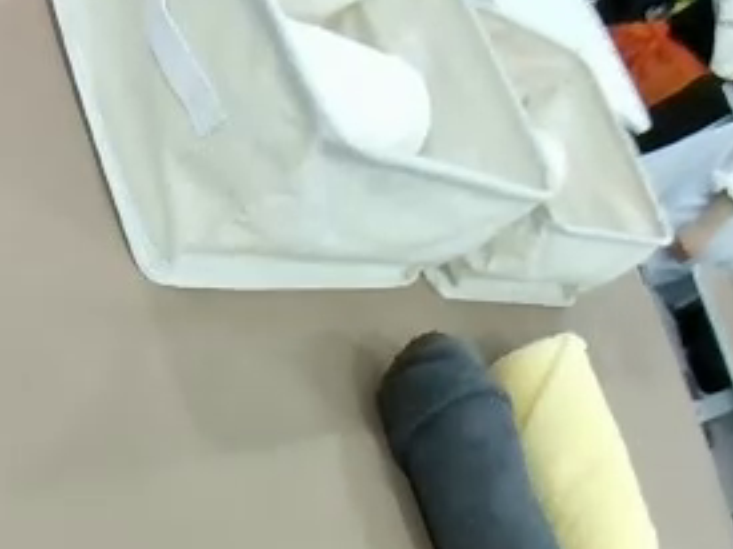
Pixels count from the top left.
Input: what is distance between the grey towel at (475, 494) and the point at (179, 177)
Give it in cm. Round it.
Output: 26
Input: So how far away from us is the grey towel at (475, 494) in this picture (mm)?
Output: 567
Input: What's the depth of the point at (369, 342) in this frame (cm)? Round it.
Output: 65
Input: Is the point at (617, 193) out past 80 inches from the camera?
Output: No
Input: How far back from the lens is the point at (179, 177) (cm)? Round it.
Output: 49
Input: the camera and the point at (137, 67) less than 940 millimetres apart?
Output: Yes
